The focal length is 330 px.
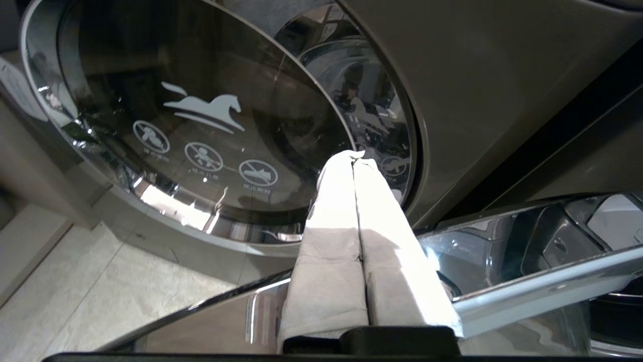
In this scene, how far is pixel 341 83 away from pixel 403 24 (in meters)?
0.073

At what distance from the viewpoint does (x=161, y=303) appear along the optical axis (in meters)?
0.875

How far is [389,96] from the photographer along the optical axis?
0.281m

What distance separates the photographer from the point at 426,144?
0.317 meters

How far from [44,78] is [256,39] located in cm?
26.5

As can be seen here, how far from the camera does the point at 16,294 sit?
83.4 centimetres

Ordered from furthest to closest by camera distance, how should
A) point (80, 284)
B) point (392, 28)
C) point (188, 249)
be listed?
point (80, 284) > point (188, 249) > point (392, 28)

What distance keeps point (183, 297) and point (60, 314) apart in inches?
11.43

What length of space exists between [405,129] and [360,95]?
2.22 inches

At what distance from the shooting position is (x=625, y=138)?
0.283 metres

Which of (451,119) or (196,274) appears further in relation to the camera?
(196,274)

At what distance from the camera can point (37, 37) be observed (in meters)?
0.313

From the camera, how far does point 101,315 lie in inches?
32.97

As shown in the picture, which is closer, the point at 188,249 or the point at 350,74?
the point at 350,74

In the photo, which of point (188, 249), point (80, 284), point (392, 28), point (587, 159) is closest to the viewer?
point (392, 28)

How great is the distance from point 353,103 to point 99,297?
90.4cm

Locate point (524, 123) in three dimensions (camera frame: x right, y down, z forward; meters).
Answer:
(0.173, -0.052, 0.274)

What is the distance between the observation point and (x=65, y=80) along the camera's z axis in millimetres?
367

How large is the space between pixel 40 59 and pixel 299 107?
27.1 centimetres

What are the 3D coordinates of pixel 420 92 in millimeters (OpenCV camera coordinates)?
(83, -75, 267)

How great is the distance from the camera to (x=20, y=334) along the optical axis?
0.793m

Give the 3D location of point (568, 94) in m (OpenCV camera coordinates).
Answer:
(0.188, -0.068, 0.244)

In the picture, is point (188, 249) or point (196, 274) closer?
point (188, 249)
